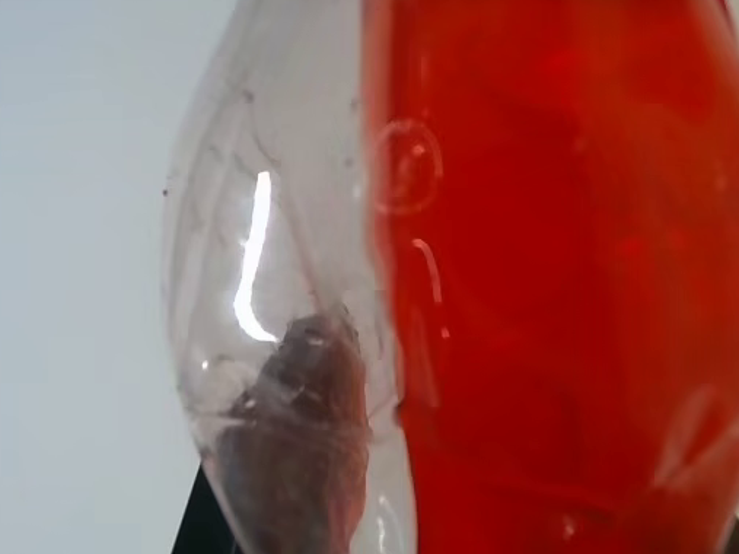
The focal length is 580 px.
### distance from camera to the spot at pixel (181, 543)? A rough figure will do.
Maybe 6cm.

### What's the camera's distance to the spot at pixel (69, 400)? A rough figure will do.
That's 31cm.

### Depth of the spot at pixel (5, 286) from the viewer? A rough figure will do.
Somewhere near 32cm.

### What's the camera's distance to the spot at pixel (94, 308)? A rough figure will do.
The camera is 32cm from the spot at pixel (94, 308).

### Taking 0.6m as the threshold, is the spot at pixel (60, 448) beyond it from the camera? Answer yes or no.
no

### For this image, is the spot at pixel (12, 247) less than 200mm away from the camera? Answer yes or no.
no

